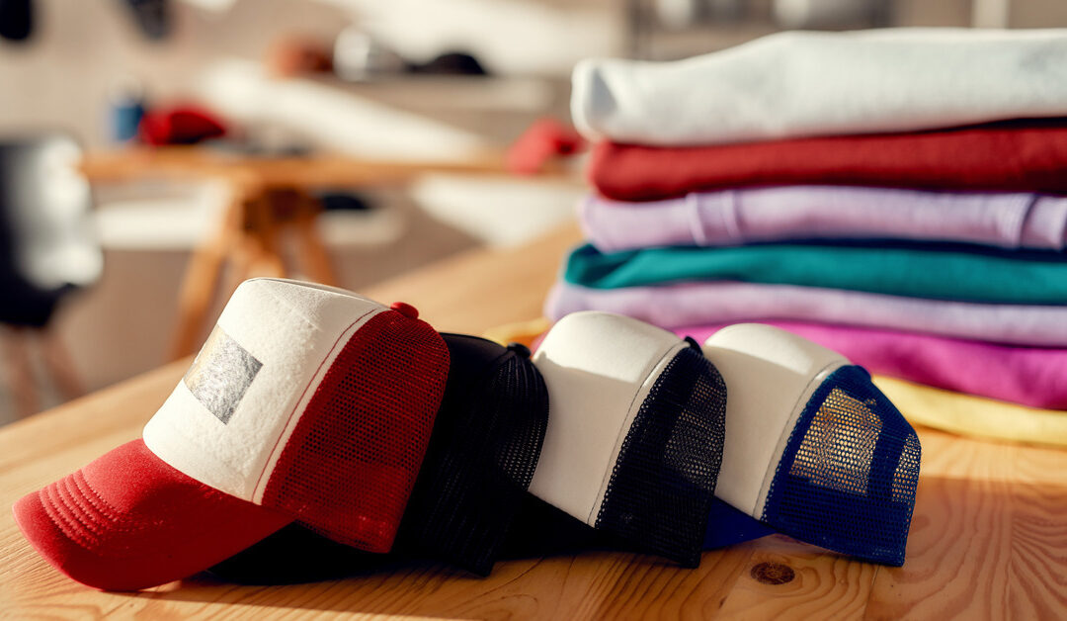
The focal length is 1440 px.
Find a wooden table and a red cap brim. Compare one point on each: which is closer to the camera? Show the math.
Wooden table: pixel (259, 211), depth ≈ 357.4 cm
Red cap brim: pixel (137, 523), depth ≈ 73.8 cm
Comparison: 73.8 < 357.4
Closer to the camera: red cap brim
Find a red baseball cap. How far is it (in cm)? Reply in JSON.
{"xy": [257, 443], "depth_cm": 72.2}
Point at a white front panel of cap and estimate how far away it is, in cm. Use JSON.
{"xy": [254, 382], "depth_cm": 73.2}
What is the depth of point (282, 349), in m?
0.73
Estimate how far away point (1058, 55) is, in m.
0.93
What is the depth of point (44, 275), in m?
3.31
